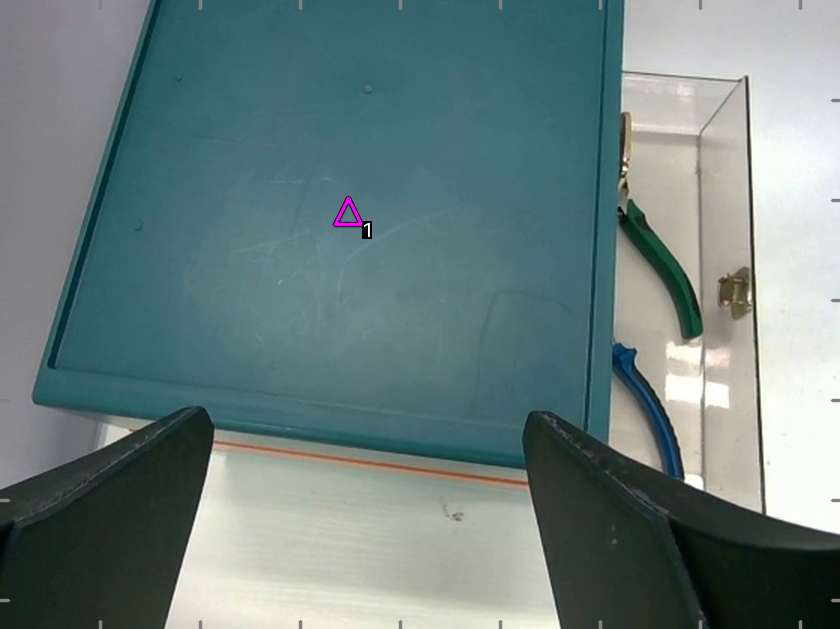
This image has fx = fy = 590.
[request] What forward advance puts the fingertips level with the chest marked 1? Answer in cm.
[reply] 11.9 centimetres
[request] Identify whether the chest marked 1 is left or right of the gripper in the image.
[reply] Left
